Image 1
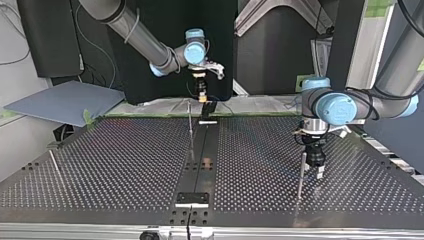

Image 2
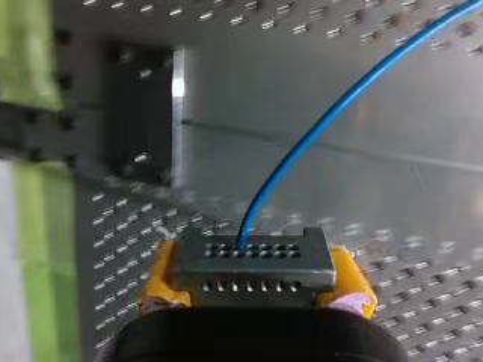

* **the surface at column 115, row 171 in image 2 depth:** 33.2 cm.
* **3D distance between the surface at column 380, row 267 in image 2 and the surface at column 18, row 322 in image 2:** 32.1 cm.
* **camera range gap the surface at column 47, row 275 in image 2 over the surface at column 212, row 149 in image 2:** 6.9 cm.
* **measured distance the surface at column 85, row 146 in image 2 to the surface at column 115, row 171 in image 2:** 3.0 cm.
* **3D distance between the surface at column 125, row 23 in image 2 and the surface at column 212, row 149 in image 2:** 9.9 cm.
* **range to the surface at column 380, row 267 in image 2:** 31.4 cm.
